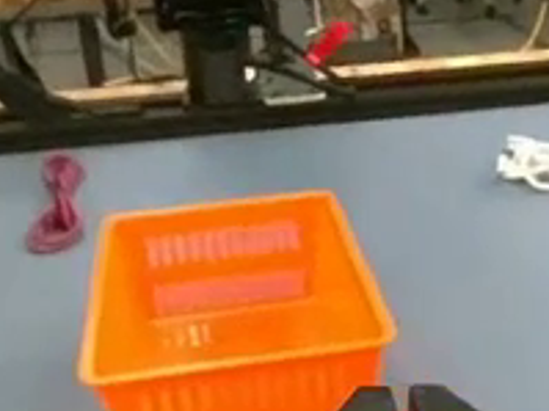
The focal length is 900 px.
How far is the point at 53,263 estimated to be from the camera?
20.83 inches

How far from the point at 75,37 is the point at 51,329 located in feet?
4.86

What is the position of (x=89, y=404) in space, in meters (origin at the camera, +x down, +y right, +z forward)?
(0.087, -0.080, 0.392)

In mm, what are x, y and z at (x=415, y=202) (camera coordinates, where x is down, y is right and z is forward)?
(-1, 89, 563)

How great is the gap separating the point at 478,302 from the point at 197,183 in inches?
9.84

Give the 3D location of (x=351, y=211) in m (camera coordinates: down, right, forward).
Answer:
(0.004, 0.049, 0.559)

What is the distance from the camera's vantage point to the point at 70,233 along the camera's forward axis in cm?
55.4

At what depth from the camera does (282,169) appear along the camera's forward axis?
0.64 m

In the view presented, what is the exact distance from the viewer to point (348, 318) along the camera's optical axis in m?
0.38

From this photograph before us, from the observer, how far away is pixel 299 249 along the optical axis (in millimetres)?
444

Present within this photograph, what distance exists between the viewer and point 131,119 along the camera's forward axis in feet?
2.38

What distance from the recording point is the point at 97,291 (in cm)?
36.2

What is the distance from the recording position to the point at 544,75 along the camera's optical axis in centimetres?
74.7

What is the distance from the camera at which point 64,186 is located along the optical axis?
627 millimetres
